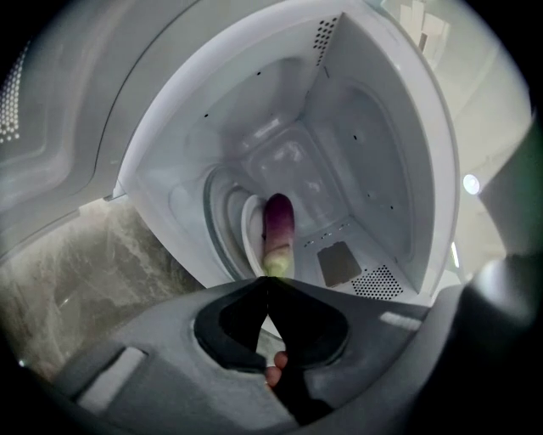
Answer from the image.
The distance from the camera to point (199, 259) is 10 centimetres.
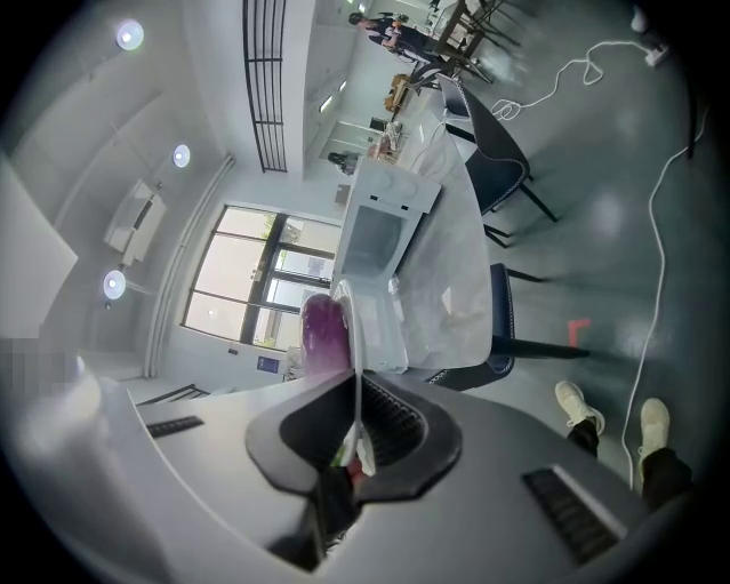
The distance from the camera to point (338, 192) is 422 centimetres.
